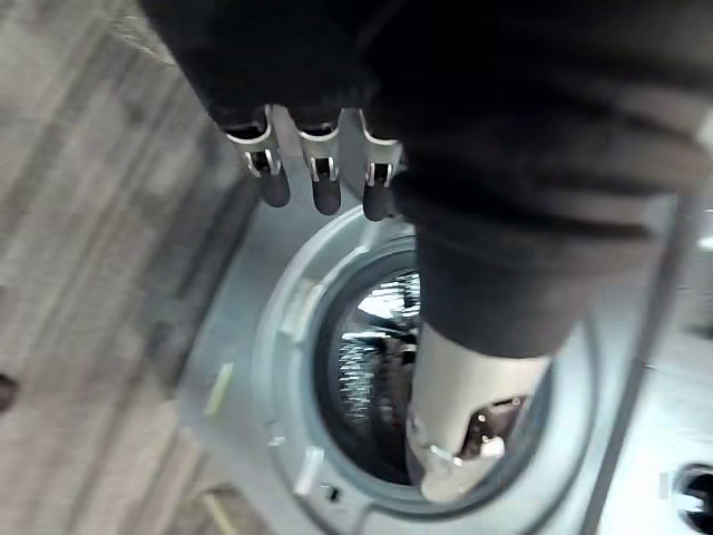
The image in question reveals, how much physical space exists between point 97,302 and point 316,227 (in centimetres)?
36.6

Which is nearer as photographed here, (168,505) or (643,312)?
(643,312)

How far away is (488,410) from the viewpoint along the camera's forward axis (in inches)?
3.46

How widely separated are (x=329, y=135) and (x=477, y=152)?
0.079 meters

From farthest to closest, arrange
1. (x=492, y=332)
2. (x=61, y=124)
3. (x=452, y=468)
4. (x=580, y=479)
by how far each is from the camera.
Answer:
(x=61, y=124), (x=580, y=479), (x=452, y=468), (x=492, y=332)

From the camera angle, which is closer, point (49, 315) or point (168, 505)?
point (49, 315)

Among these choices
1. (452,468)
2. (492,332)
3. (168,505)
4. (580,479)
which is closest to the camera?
(492,332)

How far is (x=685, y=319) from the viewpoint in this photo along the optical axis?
286 mm

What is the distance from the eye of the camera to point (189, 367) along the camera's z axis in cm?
65.8

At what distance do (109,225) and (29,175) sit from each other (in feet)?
0.357

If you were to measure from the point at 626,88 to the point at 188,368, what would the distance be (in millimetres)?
746

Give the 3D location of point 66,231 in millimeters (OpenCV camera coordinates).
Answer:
(-433, -68, 485)

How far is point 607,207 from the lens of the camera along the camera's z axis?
49mm

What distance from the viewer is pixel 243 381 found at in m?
0.557

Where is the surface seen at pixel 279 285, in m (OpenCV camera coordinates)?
(-0.149, 0.013, 0.579)

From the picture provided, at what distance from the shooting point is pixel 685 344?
0.940 feet

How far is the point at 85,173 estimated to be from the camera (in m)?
0.485

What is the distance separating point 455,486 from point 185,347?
0.635 m

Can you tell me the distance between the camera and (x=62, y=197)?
0.473 metres

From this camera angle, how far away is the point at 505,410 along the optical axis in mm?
88

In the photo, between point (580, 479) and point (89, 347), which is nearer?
point (580, 479)

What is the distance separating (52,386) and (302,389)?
391 mm

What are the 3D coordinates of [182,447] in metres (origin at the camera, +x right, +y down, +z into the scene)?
(-0.375, 0.345, 0.687)
